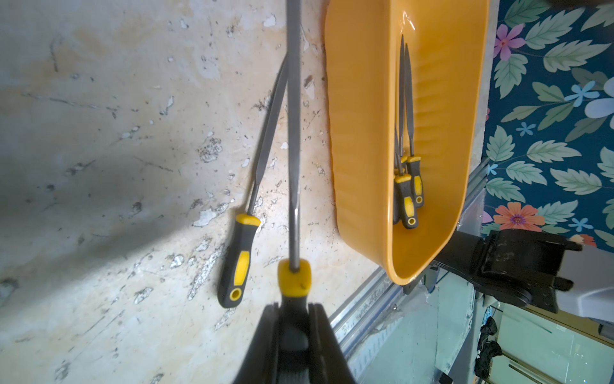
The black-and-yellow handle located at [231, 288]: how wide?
1.7 cm
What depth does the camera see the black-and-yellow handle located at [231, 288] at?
14.3 cm
